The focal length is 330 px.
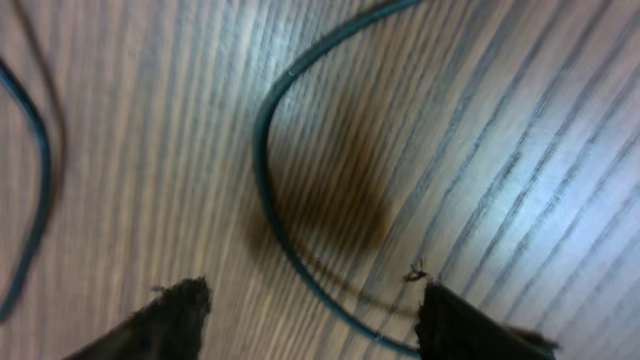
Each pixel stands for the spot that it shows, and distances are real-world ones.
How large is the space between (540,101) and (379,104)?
0.151 feet

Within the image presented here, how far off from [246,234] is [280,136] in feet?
0.137

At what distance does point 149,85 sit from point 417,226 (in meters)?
0.103

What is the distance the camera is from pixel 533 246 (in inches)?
4.34

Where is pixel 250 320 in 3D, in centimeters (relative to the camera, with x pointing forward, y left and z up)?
(14.1, 2.9, -6.2)

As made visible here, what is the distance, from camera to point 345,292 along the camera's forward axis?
128 millimetres

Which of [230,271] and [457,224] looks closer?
[457,224]

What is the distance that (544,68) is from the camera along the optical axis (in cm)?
9.0

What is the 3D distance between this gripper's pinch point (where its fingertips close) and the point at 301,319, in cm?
4.9

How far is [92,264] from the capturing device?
0.470ft

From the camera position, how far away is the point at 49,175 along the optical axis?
127 millimetres

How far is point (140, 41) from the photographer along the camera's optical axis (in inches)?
4.07

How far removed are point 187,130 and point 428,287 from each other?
0.092 meters

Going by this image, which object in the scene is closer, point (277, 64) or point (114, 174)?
point (277, 64)

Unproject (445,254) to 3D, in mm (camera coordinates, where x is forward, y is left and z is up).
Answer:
(115, -46, -27)

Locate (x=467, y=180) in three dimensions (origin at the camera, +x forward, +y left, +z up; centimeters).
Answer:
(10.5, -4.9, -0.1)

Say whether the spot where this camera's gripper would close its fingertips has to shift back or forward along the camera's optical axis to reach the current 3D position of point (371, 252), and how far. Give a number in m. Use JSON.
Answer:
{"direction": "forward", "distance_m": 0.025}

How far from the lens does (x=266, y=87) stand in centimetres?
10.3

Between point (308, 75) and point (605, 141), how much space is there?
0.091 m

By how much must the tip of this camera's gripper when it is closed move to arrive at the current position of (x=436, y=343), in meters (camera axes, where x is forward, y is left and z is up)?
(-0.013, -0.030, -0.007)

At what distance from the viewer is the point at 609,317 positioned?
4.57 inches

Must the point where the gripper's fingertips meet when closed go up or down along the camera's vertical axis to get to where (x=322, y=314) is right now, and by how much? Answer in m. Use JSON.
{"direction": "down", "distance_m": 0.021}

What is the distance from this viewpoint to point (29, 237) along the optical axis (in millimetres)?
141

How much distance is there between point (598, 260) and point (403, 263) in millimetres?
64
